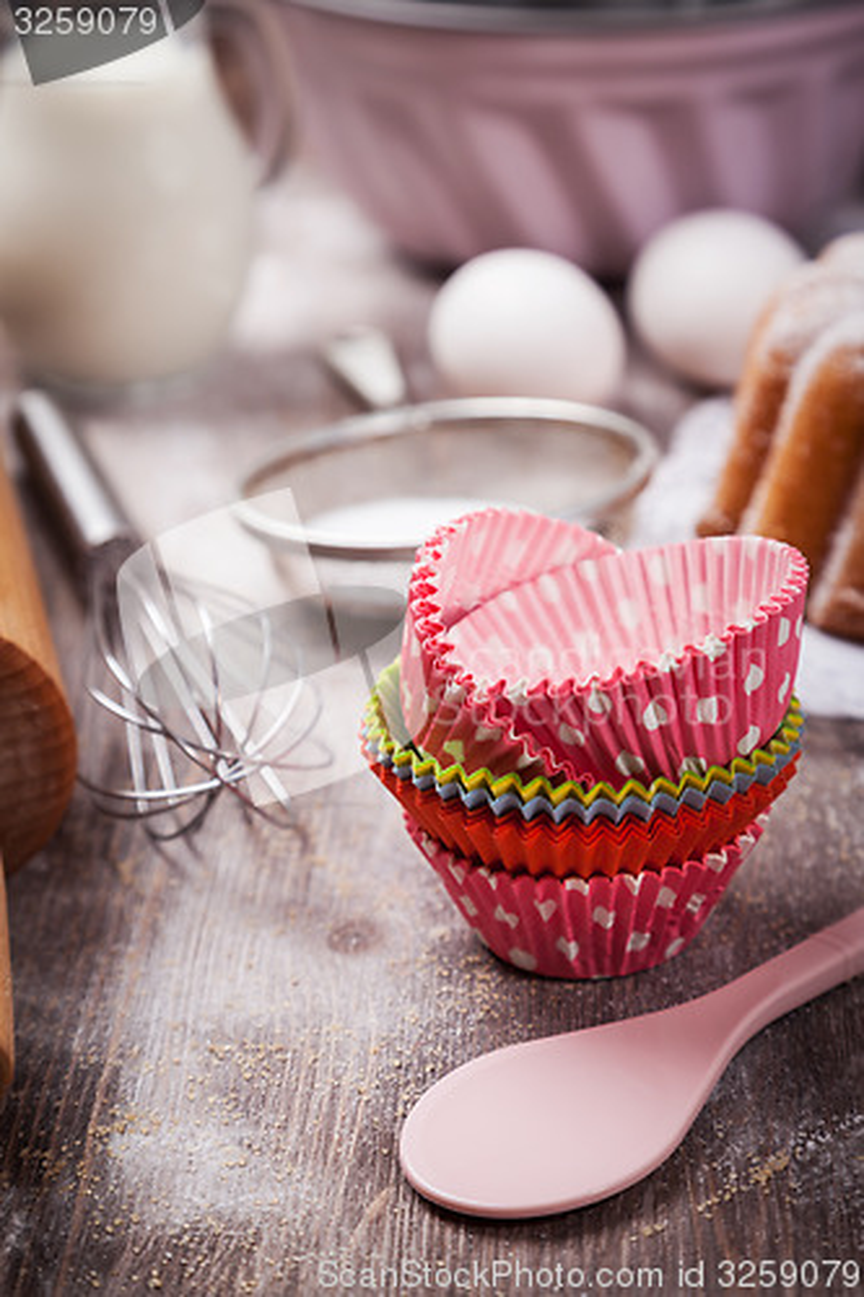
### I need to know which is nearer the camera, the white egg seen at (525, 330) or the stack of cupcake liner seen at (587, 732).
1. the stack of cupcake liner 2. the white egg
1

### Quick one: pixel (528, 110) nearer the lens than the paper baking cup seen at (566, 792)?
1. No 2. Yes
1

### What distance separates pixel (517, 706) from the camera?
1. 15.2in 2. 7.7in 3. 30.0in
1

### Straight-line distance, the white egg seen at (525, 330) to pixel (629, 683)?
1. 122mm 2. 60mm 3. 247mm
3

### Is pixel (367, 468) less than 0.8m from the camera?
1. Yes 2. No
1

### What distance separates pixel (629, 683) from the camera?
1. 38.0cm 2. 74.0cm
1

